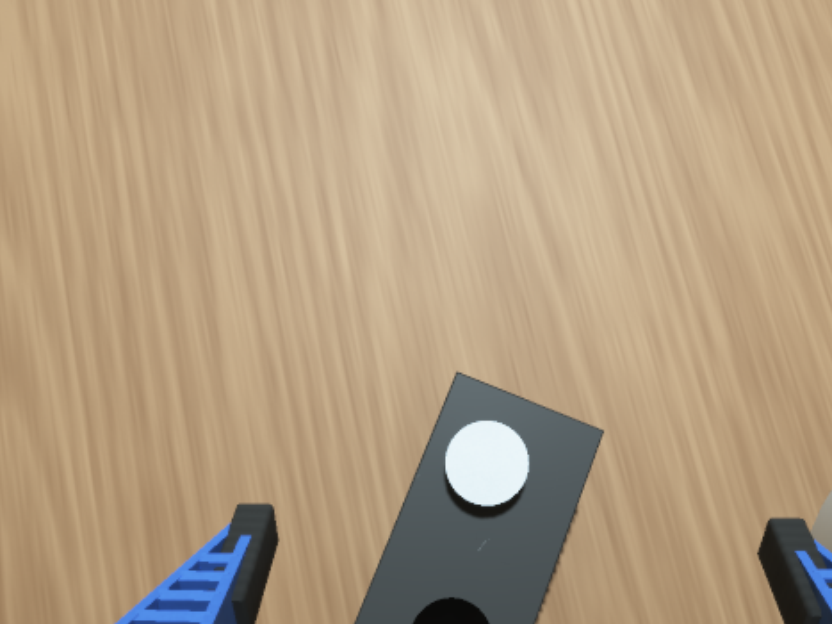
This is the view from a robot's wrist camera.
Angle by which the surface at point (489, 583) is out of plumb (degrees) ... 90 deg
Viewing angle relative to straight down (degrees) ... 13 deg
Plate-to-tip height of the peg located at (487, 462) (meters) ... 0.006 m
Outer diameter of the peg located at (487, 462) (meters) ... 0.020 m
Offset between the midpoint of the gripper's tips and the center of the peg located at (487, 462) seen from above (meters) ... 0.013 m
